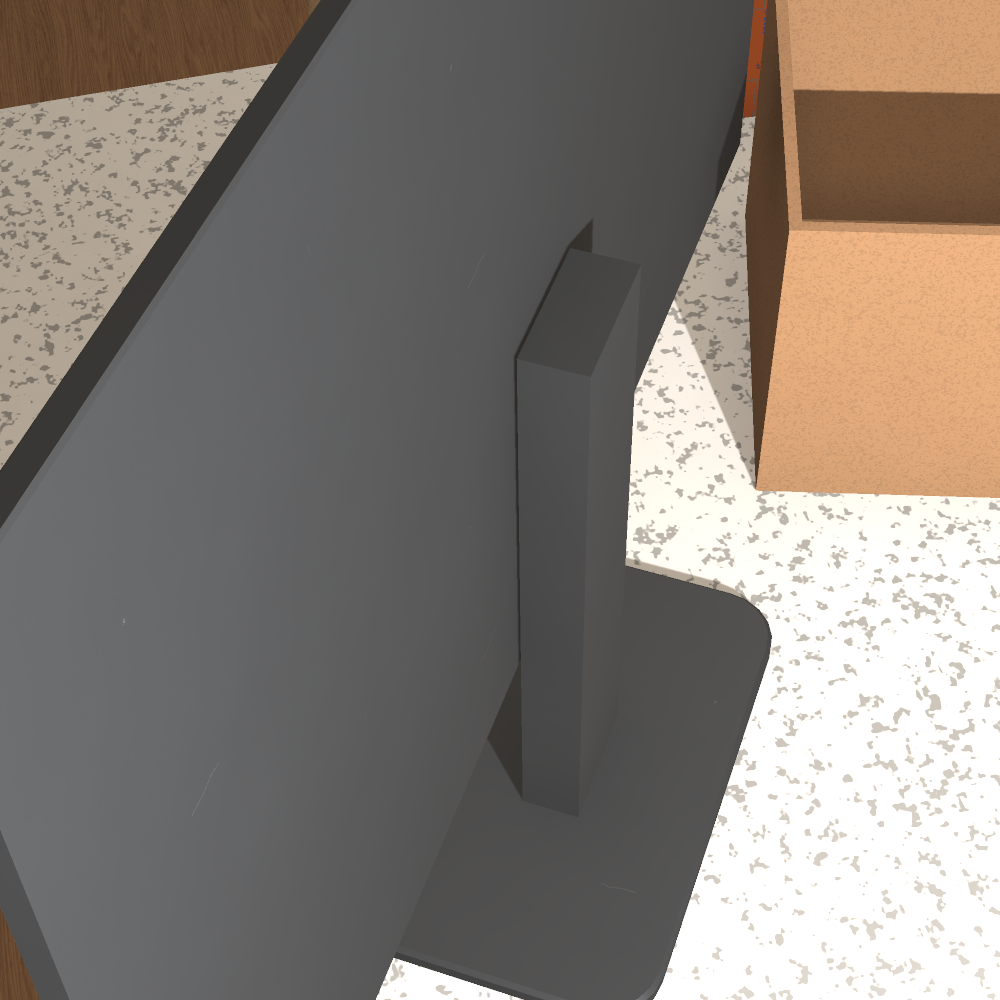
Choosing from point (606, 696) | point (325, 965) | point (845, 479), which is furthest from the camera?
point (845, 479)

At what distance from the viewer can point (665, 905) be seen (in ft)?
2.653

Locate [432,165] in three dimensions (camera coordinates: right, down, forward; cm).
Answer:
(-1.7, -8.5, 50.4)

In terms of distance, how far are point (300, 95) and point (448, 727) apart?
0.318 m

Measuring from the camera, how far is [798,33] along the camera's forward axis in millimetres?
991

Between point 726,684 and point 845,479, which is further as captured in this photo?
point 845,479

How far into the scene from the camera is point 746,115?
1.144m

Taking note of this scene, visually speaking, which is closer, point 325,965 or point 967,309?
point 325,965

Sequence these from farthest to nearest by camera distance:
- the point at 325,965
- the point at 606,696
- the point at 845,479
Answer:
the point at 845,479
the point at 606,696
the point at 325,965

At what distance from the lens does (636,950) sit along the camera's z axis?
796 millimetres

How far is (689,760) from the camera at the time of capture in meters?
0.853

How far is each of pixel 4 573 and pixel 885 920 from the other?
56.1 centimetres

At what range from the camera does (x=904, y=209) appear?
1075 mm

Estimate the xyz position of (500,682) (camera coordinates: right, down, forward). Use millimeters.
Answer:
(0, 69, 744)

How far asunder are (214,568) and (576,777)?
40.8cm

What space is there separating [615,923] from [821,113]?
17.81 inches

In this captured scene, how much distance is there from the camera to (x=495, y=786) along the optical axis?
0.846 meters

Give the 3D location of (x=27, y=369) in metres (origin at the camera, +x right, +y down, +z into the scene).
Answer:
(-0.245, -0.068, 1.025)

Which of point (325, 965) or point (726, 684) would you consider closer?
point (325, 965)

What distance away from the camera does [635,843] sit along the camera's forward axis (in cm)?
82.7

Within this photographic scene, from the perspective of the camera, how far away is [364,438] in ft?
1.664

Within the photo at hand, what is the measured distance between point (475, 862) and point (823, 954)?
147 millimetres

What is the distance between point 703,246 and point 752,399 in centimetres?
11.6
